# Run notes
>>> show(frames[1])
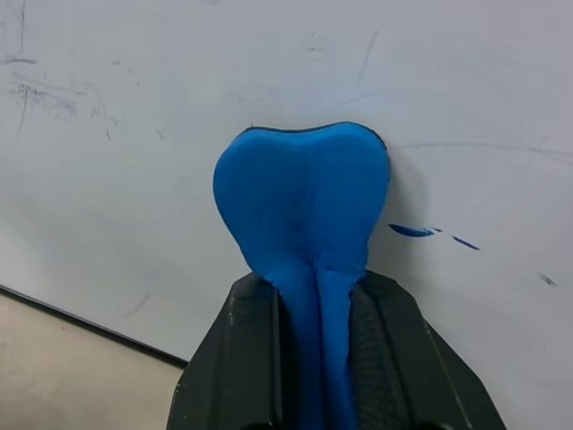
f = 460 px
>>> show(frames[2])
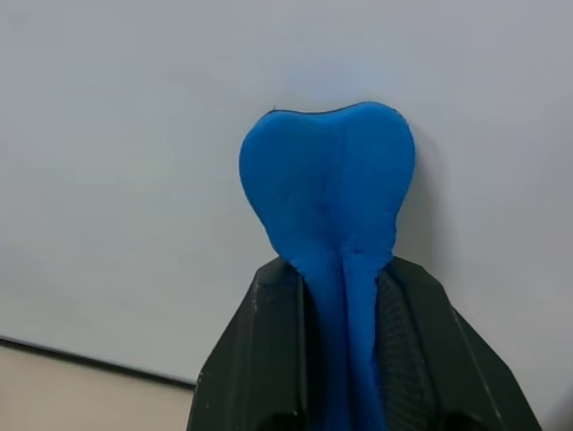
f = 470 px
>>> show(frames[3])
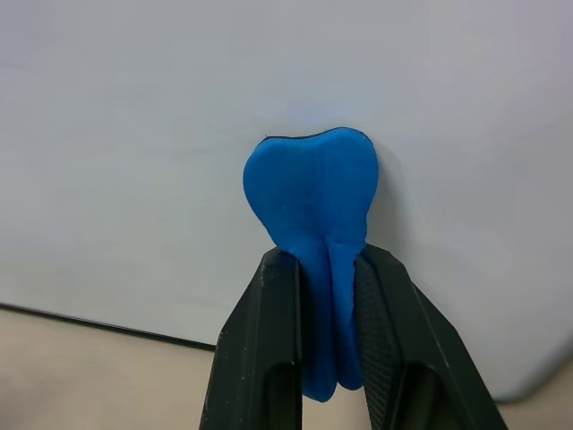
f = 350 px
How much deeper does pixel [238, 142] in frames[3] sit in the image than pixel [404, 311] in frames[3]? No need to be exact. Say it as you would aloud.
three centimetres
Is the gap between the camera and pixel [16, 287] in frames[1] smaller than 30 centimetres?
yep
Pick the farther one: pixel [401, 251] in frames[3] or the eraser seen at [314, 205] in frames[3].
pixel [401, 251] in frames[3]
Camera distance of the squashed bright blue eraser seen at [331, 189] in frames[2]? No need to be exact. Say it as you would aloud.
nine centimetres
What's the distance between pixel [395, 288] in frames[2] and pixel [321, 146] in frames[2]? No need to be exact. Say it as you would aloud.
three centimetres
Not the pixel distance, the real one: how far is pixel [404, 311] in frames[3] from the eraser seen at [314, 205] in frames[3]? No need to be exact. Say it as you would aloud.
three centimetres
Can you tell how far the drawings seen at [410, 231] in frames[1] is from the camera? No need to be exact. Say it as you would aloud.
ten centimetres
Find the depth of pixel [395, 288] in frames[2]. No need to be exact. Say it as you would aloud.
eight centimetres
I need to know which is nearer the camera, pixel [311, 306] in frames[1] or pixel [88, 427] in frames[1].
pixel [311, 306] in frames[1]
